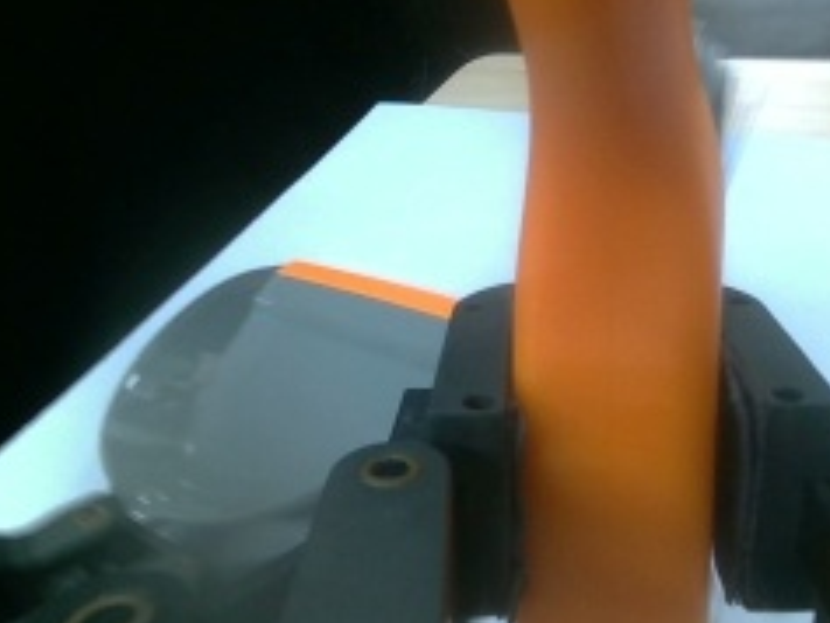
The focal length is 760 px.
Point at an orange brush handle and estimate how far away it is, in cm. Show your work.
Location: (621, 225)
Edges: (517, 304), (719, 294)
Size in the image = √((719 − 517)² + (304 − 294)²) = 202 px
Physical size ≈ 2.3 cm
Distance from the camera = focal length × physical size / size in the image = 760 × 2.3 / 202 = 8.7 cm
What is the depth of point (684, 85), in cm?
8.3
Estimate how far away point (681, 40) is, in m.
0.082
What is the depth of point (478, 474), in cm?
7.8
